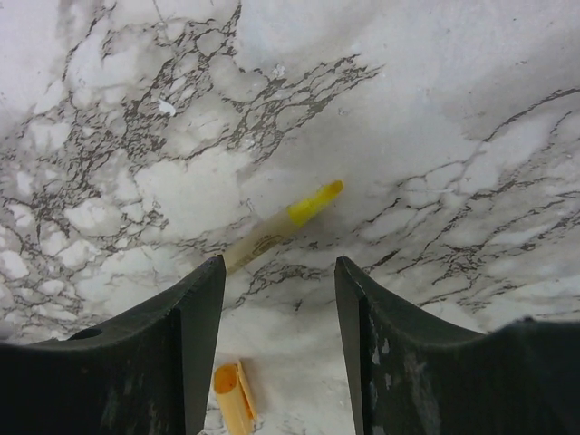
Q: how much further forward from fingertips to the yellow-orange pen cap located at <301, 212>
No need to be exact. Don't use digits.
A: Two centimetres.
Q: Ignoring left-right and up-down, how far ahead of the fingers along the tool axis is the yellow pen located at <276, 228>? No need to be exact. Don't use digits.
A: Two centimetres.
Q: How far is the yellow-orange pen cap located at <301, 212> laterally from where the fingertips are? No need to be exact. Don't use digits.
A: Right by one centimetre.
